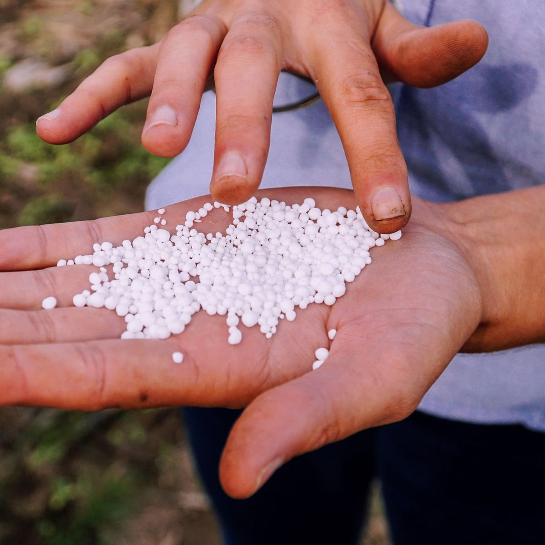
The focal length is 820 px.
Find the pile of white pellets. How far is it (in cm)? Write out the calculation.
Pixel: (230, 268)
Edge pixels: (42, 303), (399, 235)
Apparent span = √((399 - 42)² + (303 - 235)²) = 363 px
Physical span ≈ 12.0 cm
Distance from the camera = focal length × physical span / apparent span = 820 × 12.0 / 363 = 27.1 cm
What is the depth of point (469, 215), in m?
0.28
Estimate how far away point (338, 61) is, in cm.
25.7
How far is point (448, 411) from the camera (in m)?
0.28
